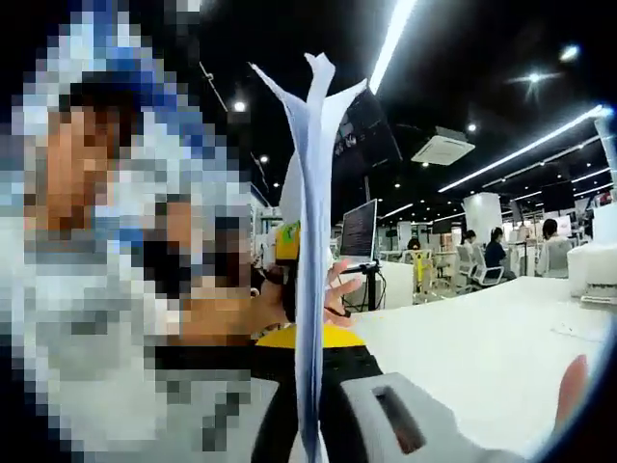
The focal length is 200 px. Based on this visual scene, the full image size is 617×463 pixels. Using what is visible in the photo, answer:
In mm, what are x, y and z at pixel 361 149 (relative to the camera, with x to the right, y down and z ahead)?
(216, -356, 776)

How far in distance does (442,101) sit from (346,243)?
2.75m

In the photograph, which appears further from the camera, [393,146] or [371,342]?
[393,146]

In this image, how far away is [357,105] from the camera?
2.344 ft

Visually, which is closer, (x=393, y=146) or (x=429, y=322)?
(x=429, y=322)

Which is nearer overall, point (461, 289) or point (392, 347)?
point (392, 347)

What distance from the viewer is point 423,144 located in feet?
8.96

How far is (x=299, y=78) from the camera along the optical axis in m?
1.91

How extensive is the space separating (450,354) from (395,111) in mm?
3122

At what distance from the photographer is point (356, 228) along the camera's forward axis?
2.955 ft

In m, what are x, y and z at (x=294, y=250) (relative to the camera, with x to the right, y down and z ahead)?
(-0.013, 0.014, 0.180)

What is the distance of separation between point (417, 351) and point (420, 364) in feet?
0.15

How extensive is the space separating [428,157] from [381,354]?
12.331 feet

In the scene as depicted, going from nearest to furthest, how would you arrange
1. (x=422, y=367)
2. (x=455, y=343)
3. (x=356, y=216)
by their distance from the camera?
(x=422, y=367), (x=455, y=343), (x=356, y=216)

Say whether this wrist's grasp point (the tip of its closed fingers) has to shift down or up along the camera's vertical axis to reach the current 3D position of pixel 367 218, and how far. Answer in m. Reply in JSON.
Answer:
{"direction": "up", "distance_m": 0.120}

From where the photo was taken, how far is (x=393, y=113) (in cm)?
243.9

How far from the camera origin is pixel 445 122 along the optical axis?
2.35 m

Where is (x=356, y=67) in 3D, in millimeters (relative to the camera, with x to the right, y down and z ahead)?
(536, -1911, 1685)

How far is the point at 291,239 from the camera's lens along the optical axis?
17.8 cm

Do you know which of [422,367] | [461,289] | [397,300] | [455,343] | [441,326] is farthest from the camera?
[461,289]

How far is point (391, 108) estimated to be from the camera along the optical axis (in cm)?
233.9

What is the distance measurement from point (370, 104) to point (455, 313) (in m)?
0.80

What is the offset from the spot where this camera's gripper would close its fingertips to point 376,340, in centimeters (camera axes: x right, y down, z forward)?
(13.3, 17.3, 25.0)

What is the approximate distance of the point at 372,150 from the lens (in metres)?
0.73

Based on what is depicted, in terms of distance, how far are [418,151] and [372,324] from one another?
3.40 meters

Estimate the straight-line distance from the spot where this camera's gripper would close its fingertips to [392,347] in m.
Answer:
0.30
